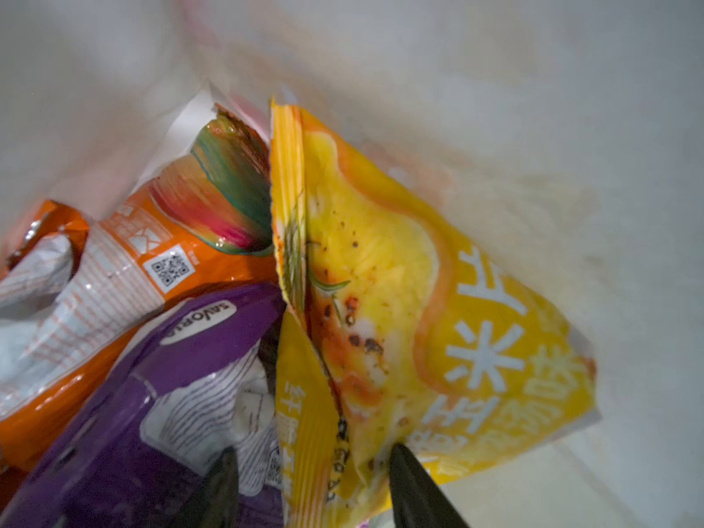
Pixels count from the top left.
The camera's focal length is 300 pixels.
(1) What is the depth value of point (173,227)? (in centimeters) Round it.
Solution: 11
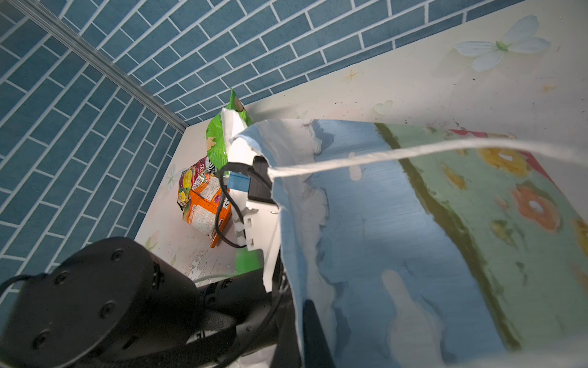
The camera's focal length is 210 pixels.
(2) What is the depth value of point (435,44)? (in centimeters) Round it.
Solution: 40
